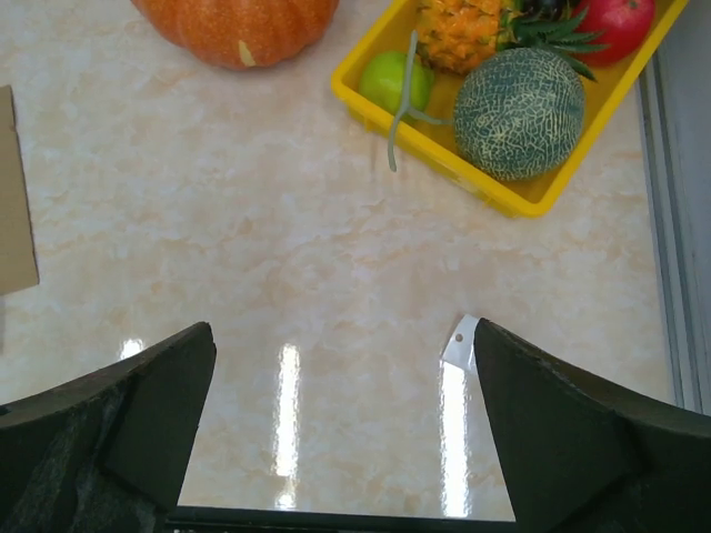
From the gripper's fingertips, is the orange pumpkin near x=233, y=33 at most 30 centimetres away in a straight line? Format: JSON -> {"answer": false}
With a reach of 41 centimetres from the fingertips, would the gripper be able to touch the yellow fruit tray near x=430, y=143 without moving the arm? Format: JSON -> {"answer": true}
